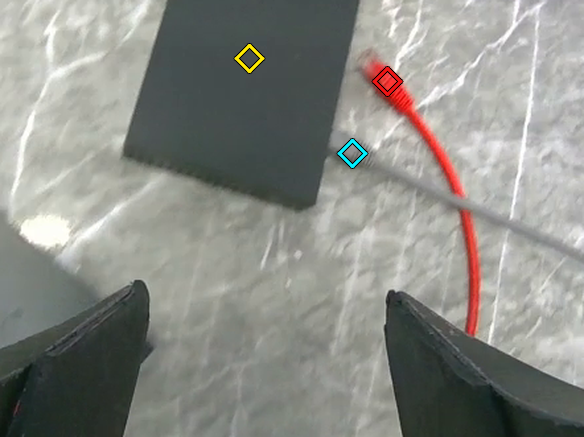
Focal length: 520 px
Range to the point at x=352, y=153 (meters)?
0.289 m.

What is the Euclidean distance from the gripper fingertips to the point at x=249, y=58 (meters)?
0.159 m.

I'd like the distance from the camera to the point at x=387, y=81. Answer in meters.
0.306 m.

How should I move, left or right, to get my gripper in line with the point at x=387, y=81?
Right.

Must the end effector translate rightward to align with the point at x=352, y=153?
Yes.

